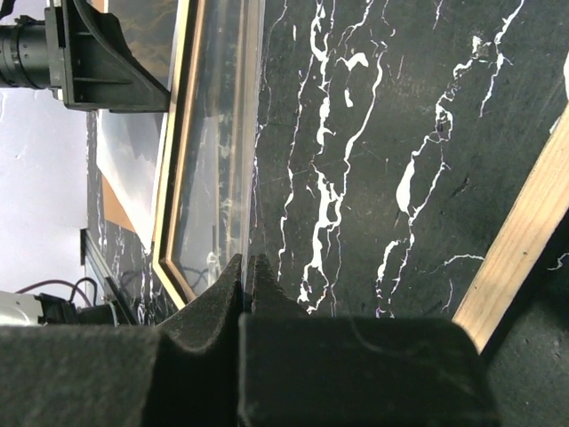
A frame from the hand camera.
Between the point at x=519, y=242 and the point at x=333, y=114, the one more in the foreground is the point at x=519, y=242.
